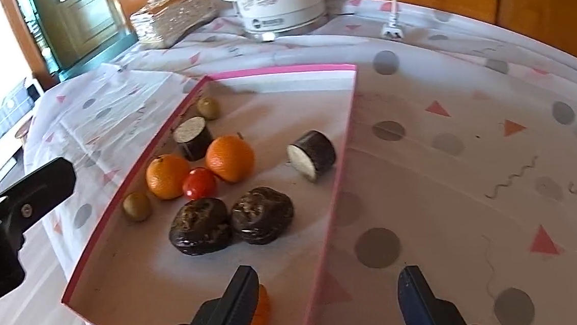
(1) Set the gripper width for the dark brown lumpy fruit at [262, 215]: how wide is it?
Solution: roughly 1.6 inches
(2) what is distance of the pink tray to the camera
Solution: roughly 7.9 inches
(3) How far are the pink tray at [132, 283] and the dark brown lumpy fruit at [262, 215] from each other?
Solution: roughly 4.8 inches
